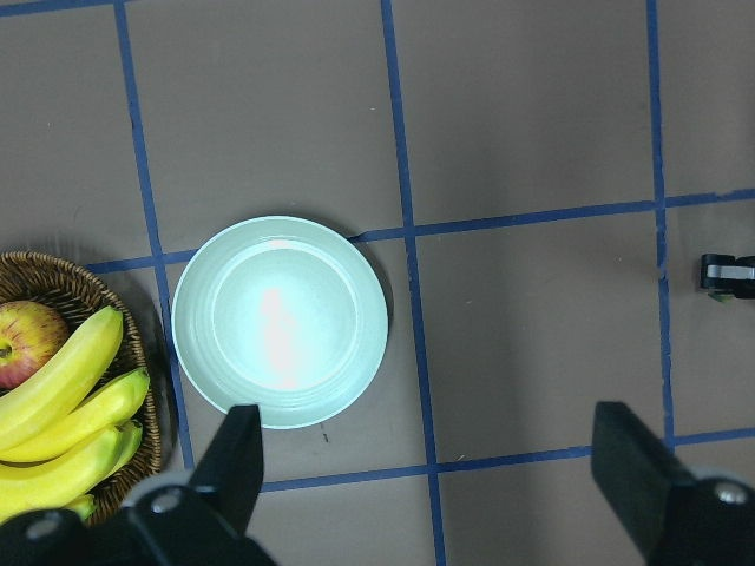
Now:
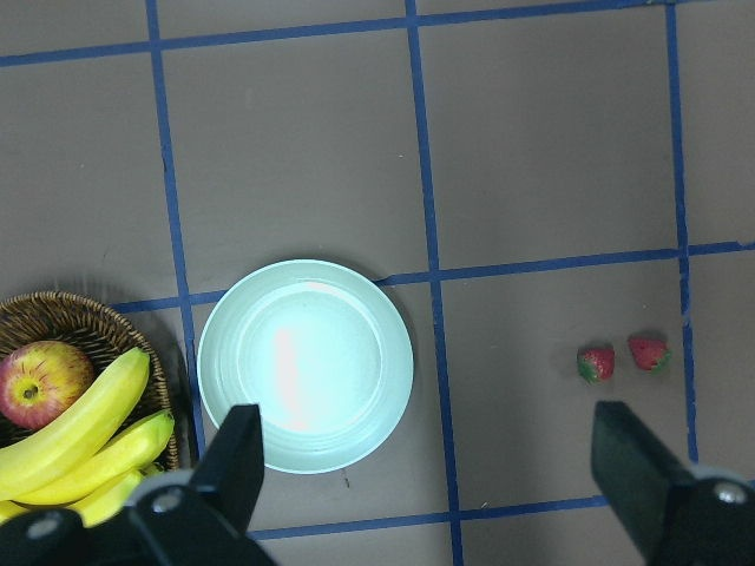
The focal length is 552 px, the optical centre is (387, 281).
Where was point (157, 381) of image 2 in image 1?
[132, 340]
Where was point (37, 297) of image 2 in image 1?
[7, 258]
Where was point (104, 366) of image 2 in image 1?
[78, 325]
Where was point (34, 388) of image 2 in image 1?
[8, 347]
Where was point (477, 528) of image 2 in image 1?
[455, 481]
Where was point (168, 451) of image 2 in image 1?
[145, 408]
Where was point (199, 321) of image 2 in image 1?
[173, 280]
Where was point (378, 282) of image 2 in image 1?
[351, 238]
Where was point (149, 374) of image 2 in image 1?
[123, 333]
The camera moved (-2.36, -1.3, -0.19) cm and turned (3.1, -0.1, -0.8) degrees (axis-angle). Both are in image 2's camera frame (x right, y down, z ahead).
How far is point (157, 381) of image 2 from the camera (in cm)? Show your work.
Match in image 1: (132, 340)
Lens distortion: small
Without the rotation = (132, 340) rotated by (-3.1, 0.1, 0.8) degrees = (130, 367)
Parallax in x = 130 − 157 = -27 px
Pixels from centre = 130 − 387 = -257 px
Depth = (focal length × move right − pixels from centre × move ahead) ÷ parallax = (552 × (-2.36) − (-257) × (-0.19)) ÷ (-27) = (-1302.72 − 48.83) ÷ (-27) = -1351.55 ÷ (-27) = 50.1 cm
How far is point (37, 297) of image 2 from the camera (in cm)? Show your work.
Match in image 1: (7, 258)
Lens distortion: small
Without the rotation = (7, 258) rotated by (-3.1, 0.1, 0.8) degrees = (9, 283)
Parallax in x = 9 − 37 = -28 px
Pixels from centre = 9 − 387 = -378 px
Depth = (focal length × move right − pixels from centre × move ahead) ÷ parallax = (552 × (-2.36) − (-378) × (-0.19)) ÷ (-28) = (-1302.72 − 71.82) ÷ (-28) = -1374.54 ÷ (-28) = 49.1 cm
